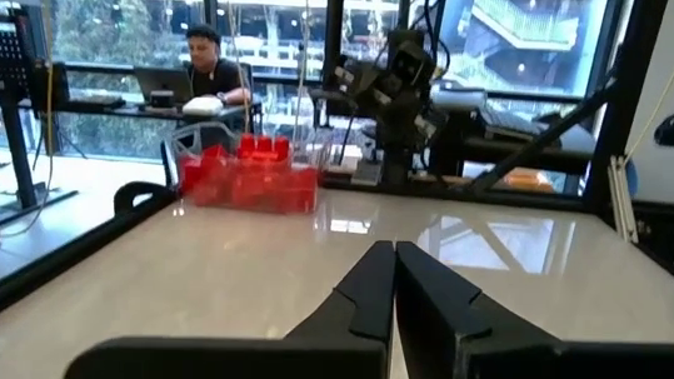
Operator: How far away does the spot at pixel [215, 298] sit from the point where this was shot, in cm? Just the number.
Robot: 41.9
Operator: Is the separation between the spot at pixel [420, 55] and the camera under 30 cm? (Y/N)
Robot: N
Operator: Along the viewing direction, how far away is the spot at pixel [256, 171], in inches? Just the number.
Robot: 24.8
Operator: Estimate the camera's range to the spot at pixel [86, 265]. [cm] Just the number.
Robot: 46.4
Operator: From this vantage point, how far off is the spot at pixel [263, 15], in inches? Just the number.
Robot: 132.9
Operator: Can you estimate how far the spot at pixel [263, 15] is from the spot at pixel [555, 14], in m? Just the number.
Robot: 2.433
